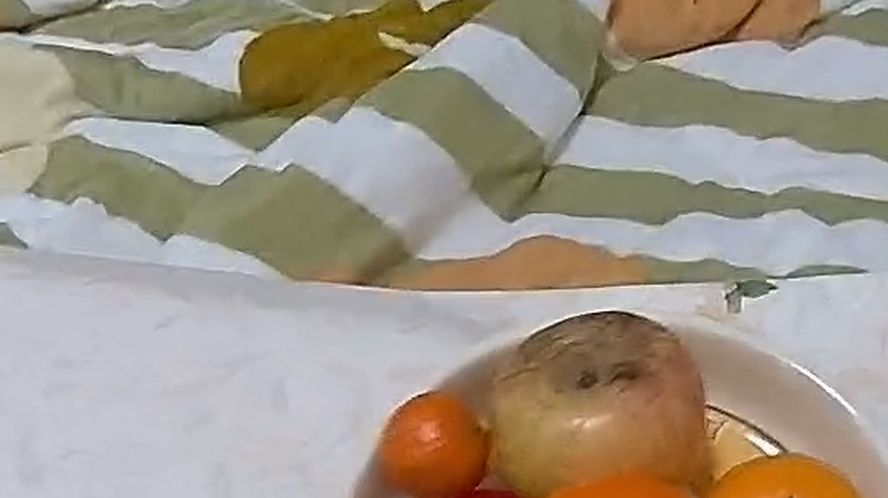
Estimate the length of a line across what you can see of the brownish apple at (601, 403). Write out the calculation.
True size ≈ 7.2 cm
Edges: (480, 413), (705, 395)
Size in the image = √((705 − 480)² + (413 − 395)²) = 226 px
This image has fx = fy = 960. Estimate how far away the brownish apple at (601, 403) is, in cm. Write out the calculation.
Distance = focal length × true size ÷ size in the image = 960 × 7.2 ÷ 226 = 30.6 cm
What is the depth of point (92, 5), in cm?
97.5
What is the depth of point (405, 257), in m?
0.648
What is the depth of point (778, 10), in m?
0.793
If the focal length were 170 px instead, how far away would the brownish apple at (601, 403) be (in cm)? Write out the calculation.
Distance = focal length × true size ÷ size in the image = 170 × 7.2 ÷ 226 = 5.4 cm
